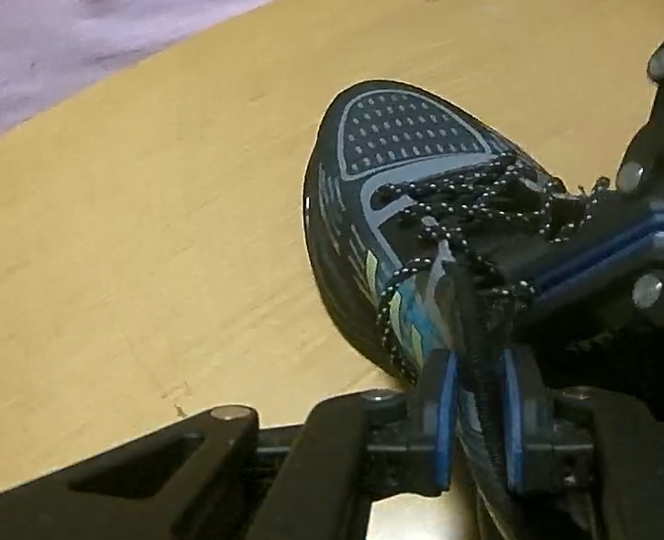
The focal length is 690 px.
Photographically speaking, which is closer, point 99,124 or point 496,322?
point 496,322

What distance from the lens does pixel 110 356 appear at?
293 mm

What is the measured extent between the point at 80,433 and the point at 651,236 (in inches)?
9.34

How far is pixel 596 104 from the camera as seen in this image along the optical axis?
0.360m

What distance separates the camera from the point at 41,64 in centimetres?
45.4

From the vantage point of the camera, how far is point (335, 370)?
0.901 feet

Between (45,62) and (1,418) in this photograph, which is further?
(45,62)

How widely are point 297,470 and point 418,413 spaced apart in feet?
0.117

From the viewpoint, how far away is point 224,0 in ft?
1.675

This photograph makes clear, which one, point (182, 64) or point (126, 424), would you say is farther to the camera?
point (182, 64)

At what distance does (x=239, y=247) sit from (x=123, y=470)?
0.242m

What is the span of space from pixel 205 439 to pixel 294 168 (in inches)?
10.58

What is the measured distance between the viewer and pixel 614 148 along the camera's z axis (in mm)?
336

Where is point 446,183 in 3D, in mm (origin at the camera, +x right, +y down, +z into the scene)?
(38, -29, 229)

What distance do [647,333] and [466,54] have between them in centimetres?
31.7

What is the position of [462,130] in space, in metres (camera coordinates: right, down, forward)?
(0.052, -0.056, 0.268)

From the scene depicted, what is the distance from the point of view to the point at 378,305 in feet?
0.729

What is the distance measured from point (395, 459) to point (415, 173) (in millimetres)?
153

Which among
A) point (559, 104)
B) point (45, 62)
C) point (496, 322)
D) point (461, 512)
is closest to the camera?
point (496, 322)

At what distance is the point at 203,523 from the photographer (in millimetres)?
76

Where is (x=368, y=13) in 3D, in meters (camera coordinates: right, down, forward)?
(0.021, -0.175, 0.448)

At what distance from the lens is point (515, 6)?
0.437 meters

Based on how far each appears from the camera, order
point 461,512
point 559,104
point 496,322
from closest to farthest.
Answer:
point 496,322, point 461,512, point 559,104
